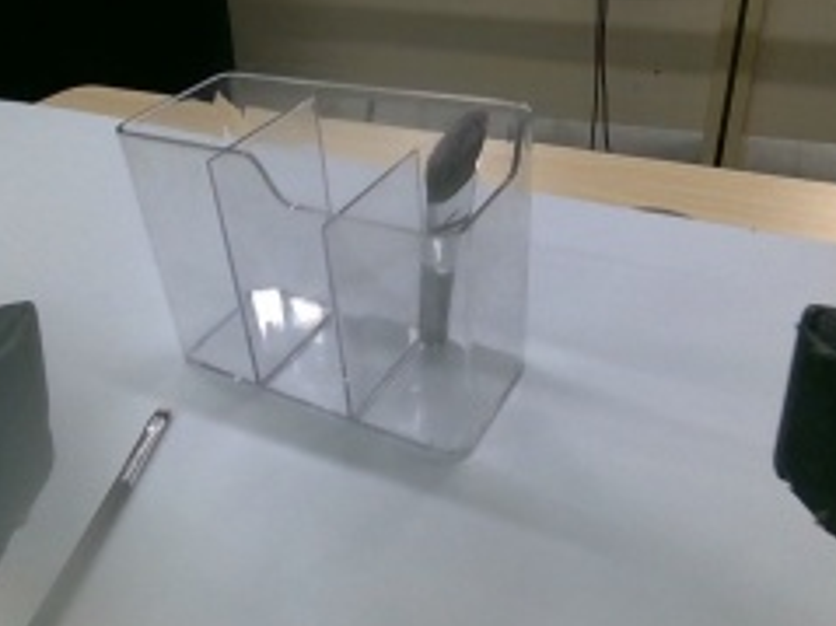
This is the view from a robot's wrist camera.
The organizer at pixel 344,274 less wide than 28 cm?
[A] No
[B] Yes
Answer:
[B]
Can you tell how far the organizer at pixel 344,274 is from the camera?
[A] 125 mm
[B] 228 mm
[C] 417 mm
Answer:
[B]
